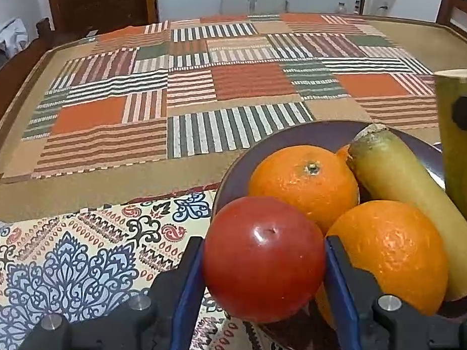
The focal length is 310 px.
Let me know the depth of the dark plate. ~208 millimetres.
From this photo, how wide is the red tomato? ~43 millimetres.
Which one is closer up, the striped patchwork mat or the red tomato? The red tomato.
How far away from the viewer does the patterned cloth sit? ~164 millimetres.
